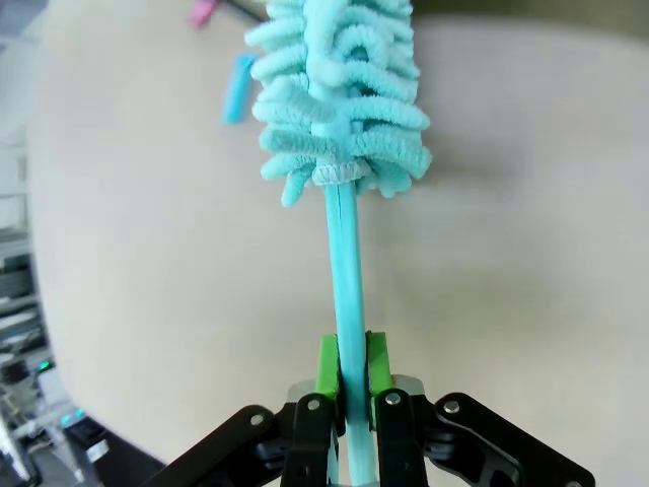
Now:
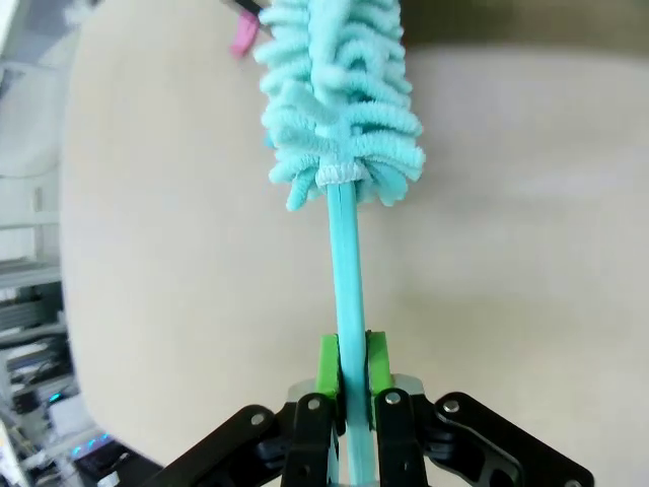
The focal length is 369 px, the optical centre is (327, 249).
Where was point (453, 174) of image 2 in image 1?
[451, 162]
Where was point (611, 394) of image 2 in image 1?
[606, 408]
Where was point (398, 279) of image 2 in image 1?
[383, 276]
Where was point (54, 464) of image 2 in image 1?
[44, 432]
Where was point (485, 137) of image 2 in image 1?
[490, 122]
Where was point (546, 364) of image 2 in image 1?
[539, 375]
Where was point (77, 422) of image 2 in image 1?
[65, 391]
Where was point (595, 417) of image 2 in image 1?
[587, 430]
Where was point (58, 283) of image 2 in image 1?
hidden
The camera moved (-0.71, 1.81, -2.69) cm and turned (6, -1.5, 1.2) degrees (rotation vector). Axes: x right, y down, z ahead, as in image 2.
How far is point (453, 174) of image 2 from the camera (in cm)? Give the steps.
Same point in image 1: (451, 162)
Lens distortion: too large to triangulate
Estimated depth ≈ 22.0 cm
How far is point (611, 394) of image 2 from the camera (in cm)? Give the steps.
Same point in image 1: (606, 408)
Lens distortion: too large to triangulate
Estimated depth ≈ 18.7 cm
